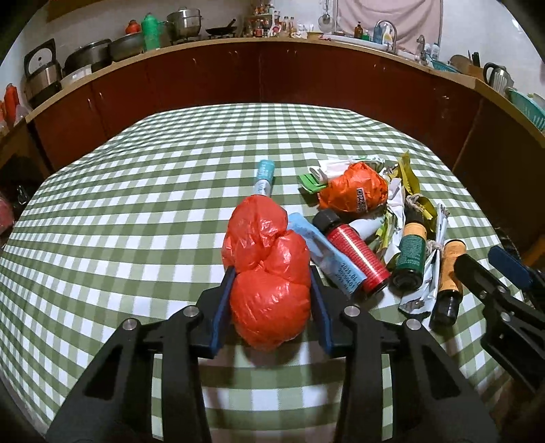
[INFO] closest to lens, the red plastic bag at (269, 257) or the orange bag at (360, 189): red plastic bag
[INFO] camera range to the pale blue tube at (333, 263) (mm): 129
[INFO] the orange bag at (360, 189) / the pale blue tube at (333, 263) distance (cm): 6.2
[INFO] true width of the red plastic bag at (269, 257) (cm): 3.7
